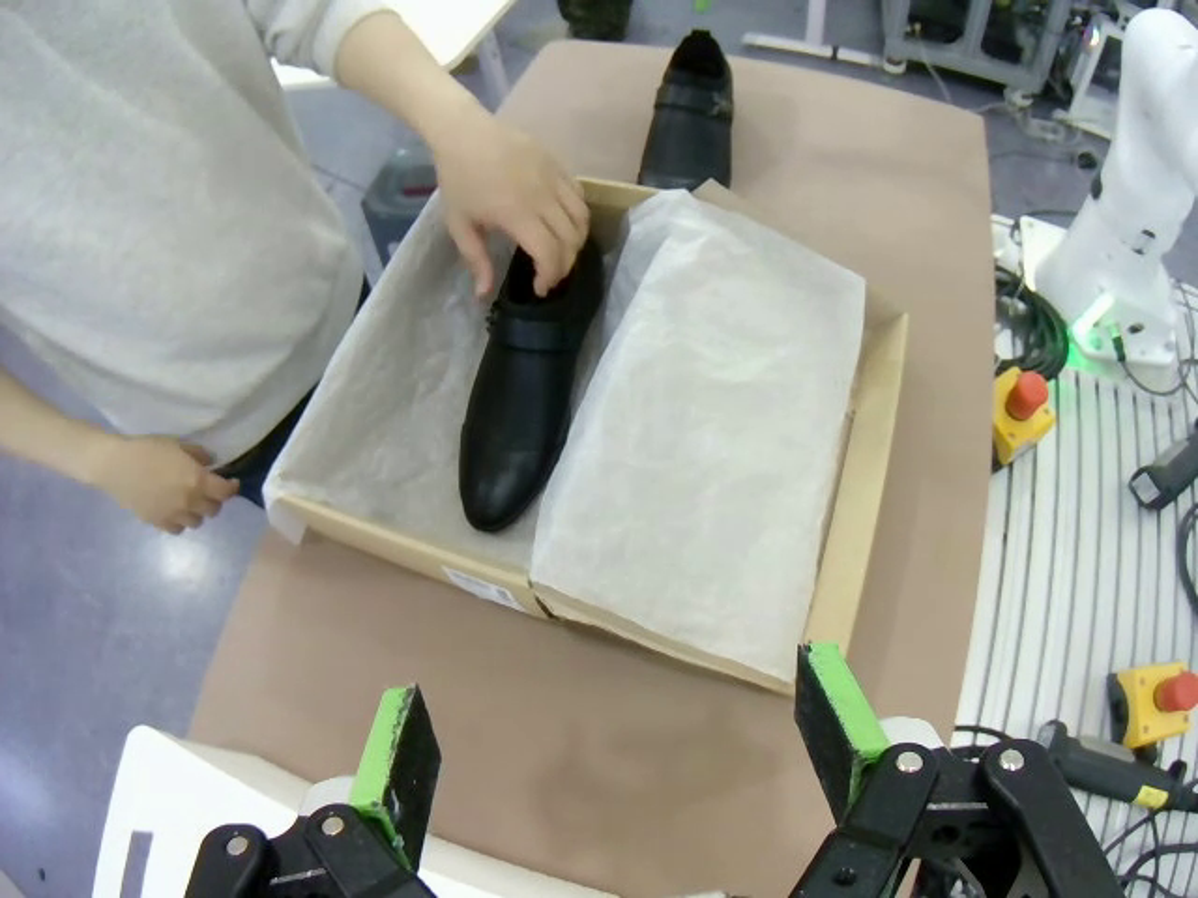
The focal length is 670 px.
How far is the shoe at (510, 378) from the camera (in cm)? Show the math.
Actual size: about 7.3 cm
Edges: (477, 370), (570, 394)
Size in the image = sqrt((570 - 477)^2 + (394 - 370)^2) = 96 px
Depth = focal length * actual size / size in the image = 670 * 7.3 / 96 = 50.9 cm
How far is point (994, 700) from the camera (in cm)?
50.8
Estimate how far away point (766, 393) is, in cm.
45.8
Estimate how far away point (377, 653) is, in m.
0.50
